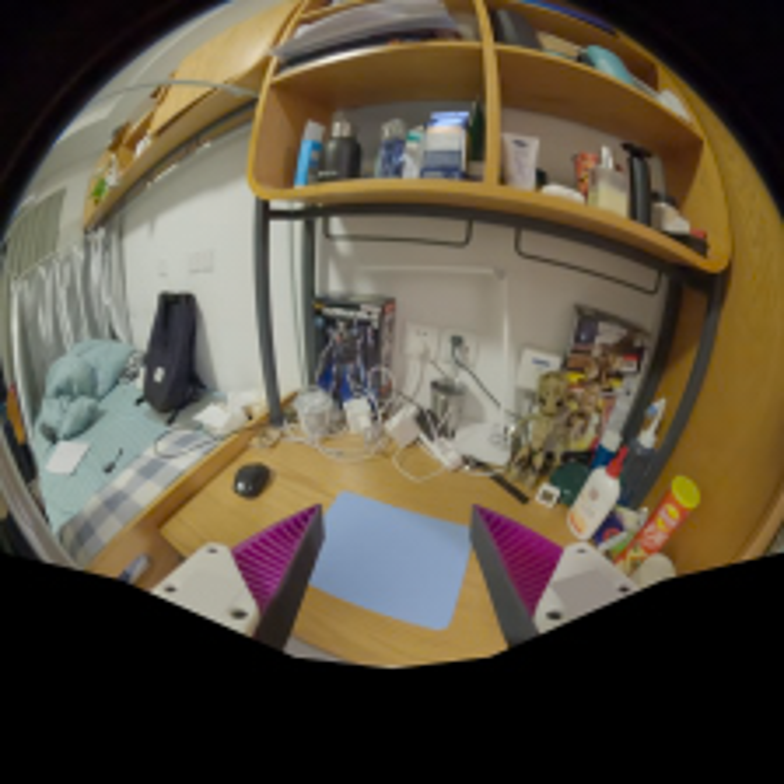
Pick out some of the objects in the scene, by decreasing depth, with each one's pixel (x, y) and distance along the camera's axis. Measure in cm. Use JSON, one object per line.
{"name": "black backpack", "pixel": [169, 376], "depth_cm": 95.5}
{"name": "white power strip", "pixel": [446, 453], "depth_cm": 64.6}
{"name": "black computer mouse", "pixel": [253, 477], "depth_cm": 54.9}
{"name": "blue mat", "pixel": [379, 558], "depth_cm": 44.6}
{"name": "white bottle", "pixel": [596, 498], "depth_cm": 41.9}
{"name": "black bottle", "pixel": [341, 155], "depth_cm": 38.6}
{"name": "blue bottle", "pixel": [393, 138], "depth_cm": 36.5}
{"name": "white bottle", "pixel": [414, 141], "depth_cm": 36.1}
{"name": "white bottle", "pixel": [519, 155], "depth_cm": 31.8}

